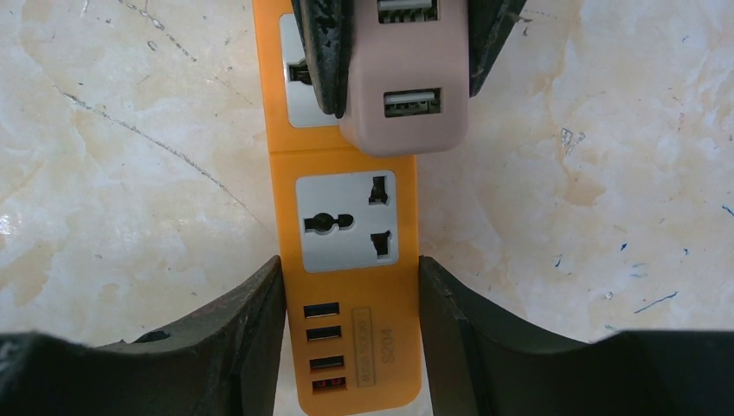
Can you tell how far point (77, 153) is from the camera?
A) 24.9 cm
B) 14.1 cm
B)
What depth would a depth sensor at the camera report for point (450, 153)?
A) 8.3 cm
B) 15.9 cm
B)
How far is point (228, 165) from where the picture was taken?
A) 7.1 cm
B) 14.9 cm
C) 3.3 cm
D) 31.6 cm
B)
i need the depth for point (550, 40)
A) 15.4 cm
B) 7.2 cm
C) 10.5 cm
D) 4.9 cm
A)
Distance, point (179, 72) to point (450, 153)?
A) 25.3 cm
B) 16.8 cm
C) 11.1 cm
C)
